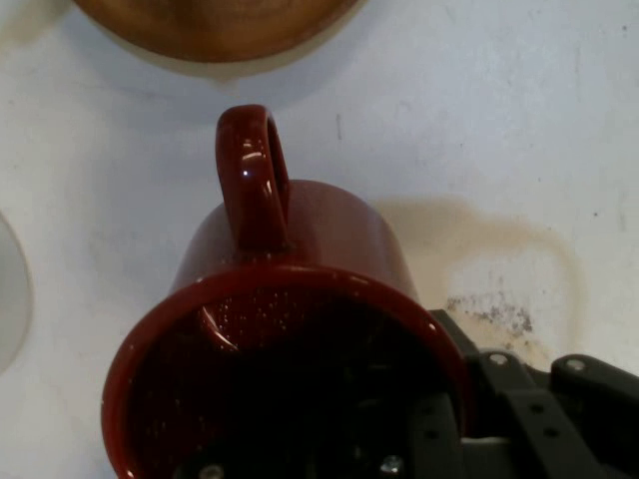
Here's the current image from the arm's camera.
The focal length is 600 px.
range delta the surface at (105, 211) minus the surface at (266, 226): 13.6 cm
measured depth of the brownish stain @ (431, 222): 24.6 cm
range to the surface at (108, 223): 26.2 cm
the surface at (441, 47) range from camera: 23.5 cm
